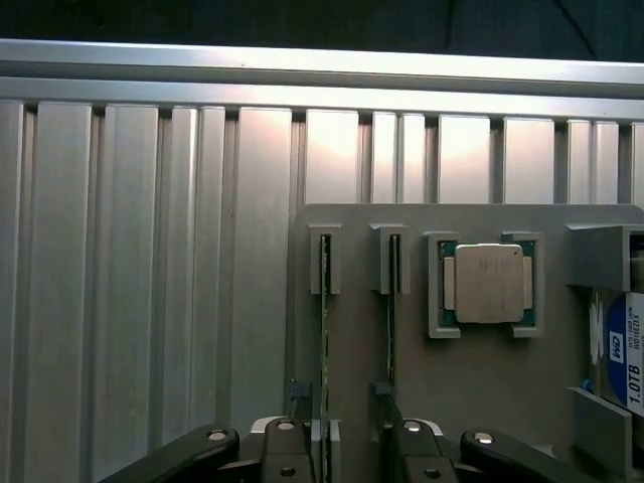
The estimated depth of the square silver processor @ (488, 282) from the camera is 8.4 in.
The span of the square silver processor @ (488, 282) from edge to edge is 1.5 in.
